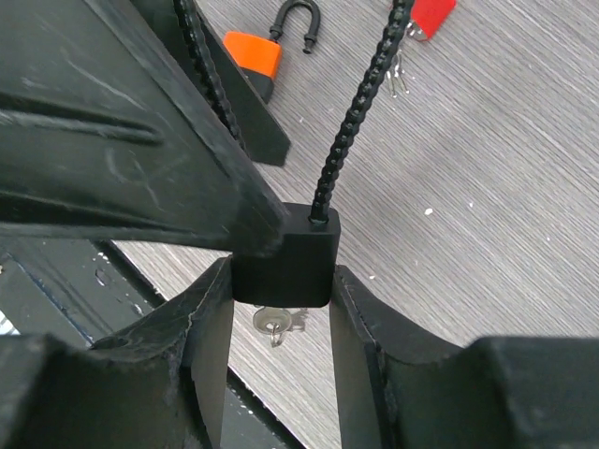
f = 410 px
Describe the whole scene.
Two dark gripper fingers hold a black lock with a long, ridged black shackle above a pale grey surface. An orange padlock with its shackle open and a red lock with keys lie near the top. A large, blurry dark shape fills the upper left, and a dark, scuffed panel is visible at the lower left.

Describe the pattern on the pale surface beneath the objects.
Fine grey wood-grain streaks

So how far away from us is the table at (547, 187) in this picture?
28.1 centimeters

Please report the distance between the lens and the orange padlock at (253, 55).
28.6 centimeters

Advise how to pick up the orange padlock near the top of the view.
Grip its body by the sides.

